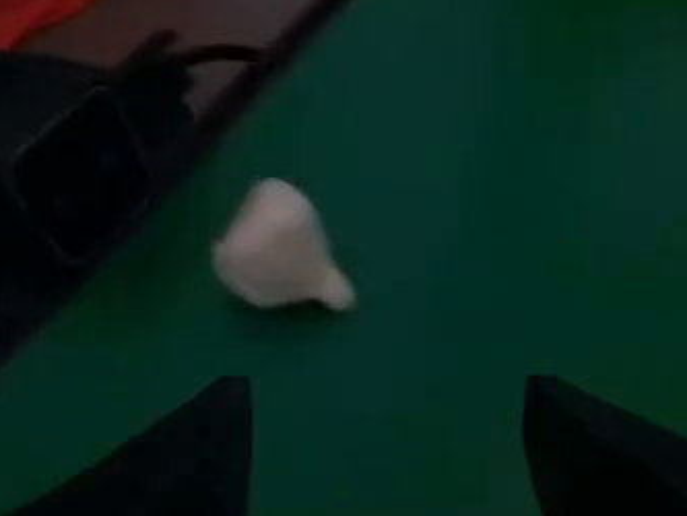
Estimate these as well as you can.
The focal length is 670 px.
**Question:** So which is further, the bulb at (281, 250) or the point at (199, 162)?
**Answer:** point at (199, 162)

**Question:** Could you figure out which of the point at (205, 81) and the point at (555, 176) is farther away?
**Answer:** point at (205, 81)

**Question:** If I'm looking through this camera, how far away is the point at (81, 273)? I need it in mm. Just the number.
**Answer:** 215

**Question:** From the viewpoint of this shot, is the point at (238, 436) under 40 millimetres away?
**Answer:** No

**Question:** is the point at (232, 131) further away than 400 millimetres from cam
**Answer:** No

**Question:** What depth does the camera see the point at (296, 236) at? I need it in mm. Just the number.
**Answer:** 180

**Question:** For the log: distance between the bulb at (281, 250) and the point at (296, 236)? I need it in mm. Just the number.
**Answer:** 5

